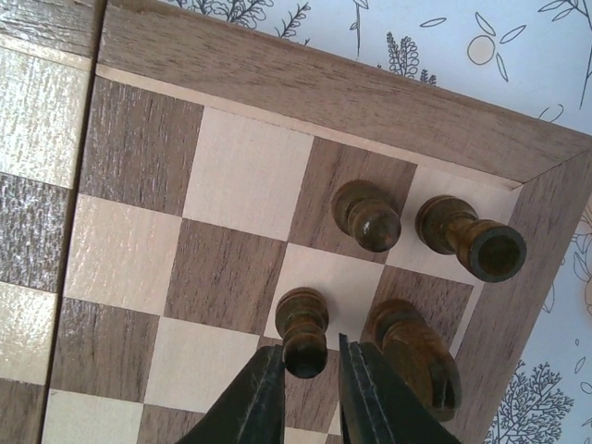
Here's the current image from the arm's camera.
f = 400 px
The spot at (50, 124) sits 10.4 centimeters from the camera.
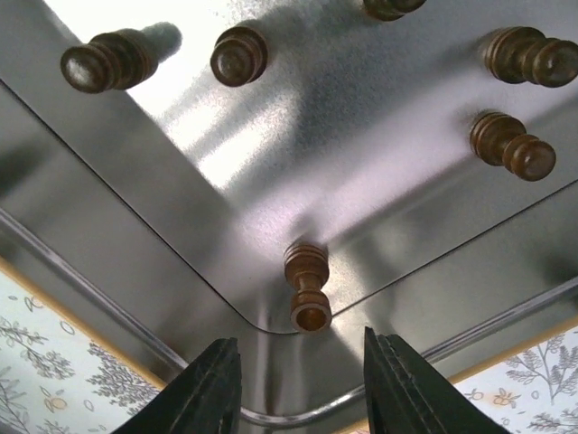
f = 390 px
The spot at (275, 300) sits 15.8 centimeters from the camera.
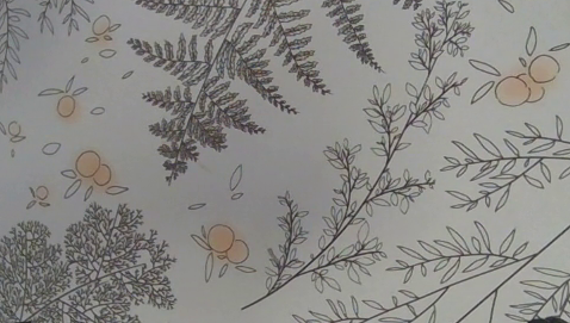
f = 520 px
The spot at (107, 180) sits 19.2 centimeters from the camera.
